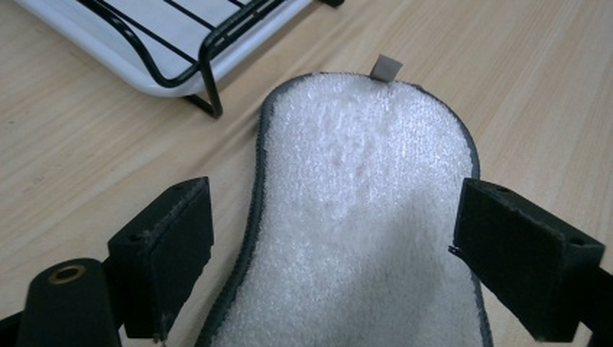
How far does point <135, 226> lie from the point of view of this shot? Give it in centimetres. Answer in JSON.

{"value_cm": 6.6}

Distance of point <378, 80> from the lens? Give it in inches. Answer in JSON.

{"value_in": 6.3}

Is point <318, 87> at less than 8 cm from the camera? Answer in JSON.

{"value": false}

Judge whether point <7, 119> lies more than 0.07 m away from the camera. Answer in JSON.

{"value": true}

